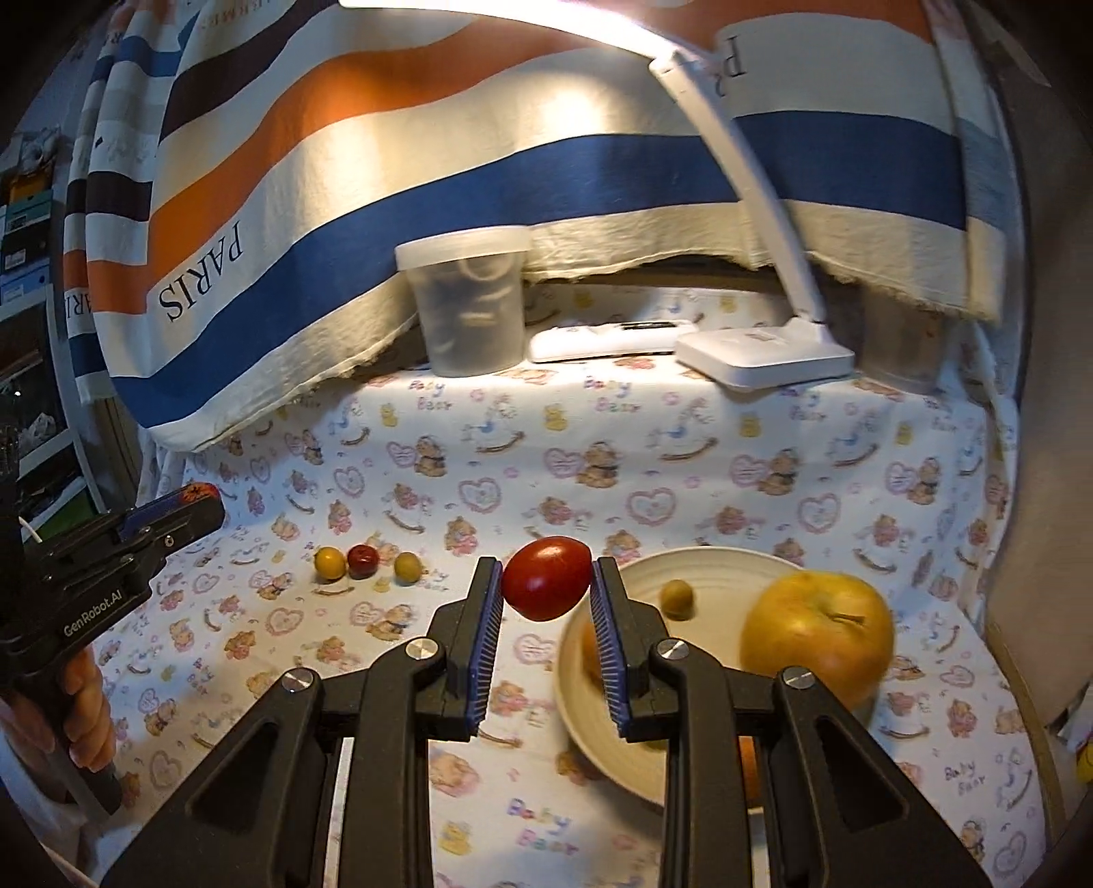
- The lidded translucent tub at [468, 300] to the tablecloth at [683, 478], how far? Use cm. Return JSON.
- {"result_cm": 19.5}
- How wide does the hand have to open to take the red cherry tomato? Use cm. Return JSON.
- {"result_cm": 2.7}
- Say which is more distant from the camera: the white desk lamp or the red cherry tomato. Return JSON.
- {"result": "white desk lamp"}
- So how far is the white remote at [602, 337] from the white desk lamp at [764, 352]? Use cm. Return JSON.
- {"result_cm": 12.4}
- Checking: how far is the yellow apple at [816, 639] from the cream bowl at [723, 567]? Use cm. Return JSON.
- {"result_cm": 13.3}
